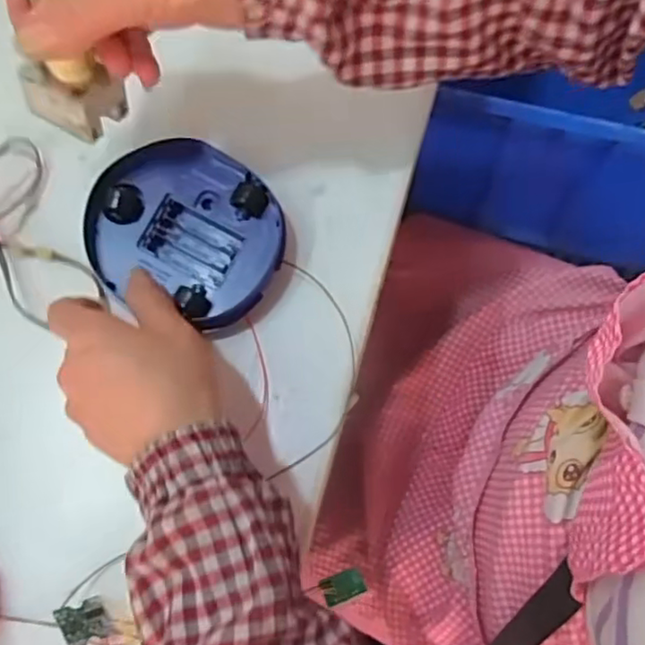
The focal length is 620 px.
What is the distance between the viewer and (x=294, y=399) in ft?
1.21

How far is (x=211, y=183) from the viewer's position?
395 mm

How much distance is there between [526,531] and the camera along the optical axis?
37.5 cm

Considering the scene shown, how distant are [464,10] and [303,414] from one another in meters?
0.22

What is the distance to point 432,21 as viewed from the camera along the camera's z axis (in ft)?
1.07

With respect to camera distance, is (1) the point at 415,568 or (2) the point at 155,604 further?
(1) the point at 415,568

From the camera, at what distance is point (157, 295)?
1.112 feet

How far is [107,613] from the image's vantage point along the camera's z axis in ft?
1.08

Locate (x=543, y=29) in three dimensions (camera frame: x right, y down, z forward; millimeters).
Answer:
(111, -141, 326)

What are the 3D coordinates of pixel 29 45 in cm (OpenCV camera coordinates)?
(-13.2, -12.2, 32.0)

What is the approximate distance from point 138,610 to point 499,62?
33.3 centimetres

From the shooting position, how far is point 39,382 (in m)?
0.39

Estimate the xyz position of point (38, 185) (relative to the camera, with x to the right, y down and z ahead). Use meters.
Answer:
(-0.176, -0.080, 0.425)

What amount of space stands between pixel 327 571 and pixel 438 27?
40.4 cm

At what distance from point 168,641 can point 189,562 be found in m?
0.03

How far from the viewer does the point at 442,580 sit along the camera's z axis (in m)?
0.47

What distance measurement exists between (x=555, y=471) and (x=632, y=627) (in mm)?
145

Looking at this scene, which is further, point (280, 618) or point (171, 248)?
point (171, 248)

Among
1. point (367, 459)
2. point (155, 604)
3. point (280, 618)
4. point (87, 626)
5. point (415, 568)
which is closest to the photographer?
point (280, 618)

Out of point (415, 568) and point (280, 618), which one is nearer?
point (280, 618)

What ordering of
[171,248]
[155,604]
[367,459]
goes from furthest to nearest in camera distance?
1. [367,459]
2. [171,248]
3. [155,604]

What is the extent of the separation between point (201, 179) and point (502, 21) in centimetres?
18.6

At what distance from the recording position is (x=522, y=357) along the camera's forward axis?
21.30 inches
